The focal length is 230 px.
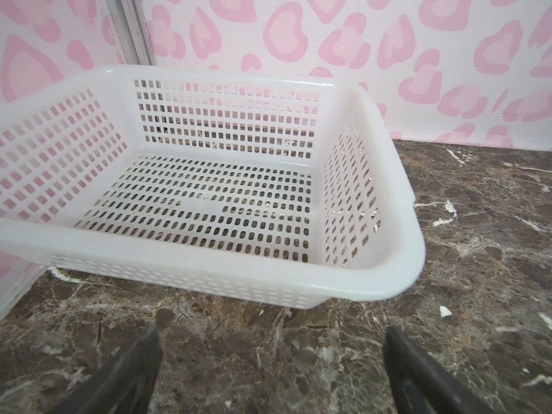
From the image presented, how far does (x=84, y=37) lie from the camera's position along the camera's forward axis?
0.298 metres

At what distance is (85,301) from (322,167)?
282 mm

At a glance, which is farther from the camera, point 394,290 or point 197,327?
point 197,327

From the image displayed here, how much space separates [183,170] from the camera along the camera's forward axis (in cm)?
31.8

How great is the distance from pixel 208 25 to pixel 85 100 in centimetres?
21.1

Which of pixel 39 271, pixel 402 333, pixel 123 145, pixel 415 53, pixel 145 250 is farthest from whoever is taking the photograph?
pixel 415 53

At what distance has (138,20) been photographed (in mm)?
357

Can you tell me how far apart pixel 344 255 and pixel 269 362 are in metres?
0.092

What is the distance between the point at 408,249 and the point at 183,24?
1.434 feet

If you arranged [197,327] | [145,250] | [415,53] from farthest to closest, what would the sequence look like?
[415,53], [197,327], [145,250]

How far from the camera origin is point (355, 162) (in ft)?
0.679

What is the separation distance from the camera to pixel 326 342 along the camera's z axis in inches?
7.23

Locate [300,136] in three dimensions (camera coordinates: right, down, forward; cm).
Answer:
(3.2, -8.8, 31.1)

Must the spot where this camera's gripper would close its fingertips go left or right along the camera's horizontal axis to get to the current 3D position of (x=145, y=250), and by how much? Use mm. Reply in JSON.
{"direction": "left", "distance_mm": 59}

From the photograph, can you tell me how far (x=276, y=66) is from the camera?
38.9cm

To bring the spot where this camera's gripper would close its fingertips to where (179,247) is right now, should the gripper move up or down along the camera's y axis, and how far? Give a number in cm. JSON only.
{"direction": "up", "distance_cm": 3.3}

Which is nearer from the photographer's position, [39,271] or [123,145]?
[39,271]

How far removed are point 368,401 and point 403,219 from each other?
121 millimetres

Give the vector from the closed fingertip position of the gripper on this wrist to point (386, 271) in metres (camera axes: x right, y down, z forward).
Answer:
(0.054, -0.023, 0.013)

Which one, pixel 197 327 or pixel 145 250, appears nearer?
pixel 145 250

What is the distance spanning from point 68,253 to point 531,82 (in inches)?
23.32

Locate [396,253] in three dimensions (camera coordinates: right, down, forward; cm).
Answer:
(5.8, 2.1, 11.4)

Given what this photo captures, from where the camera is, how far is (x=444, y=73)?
0.373m

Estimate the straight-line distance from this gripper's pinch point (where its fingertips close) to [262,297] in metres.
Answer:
0.085

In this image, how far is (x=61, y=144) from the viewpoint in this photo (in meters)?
0.248

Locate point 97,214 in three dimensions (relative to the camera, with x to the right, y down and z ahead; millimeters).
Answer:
(-200, 8, 253)

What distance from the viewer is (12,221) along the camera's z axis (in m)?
0.117
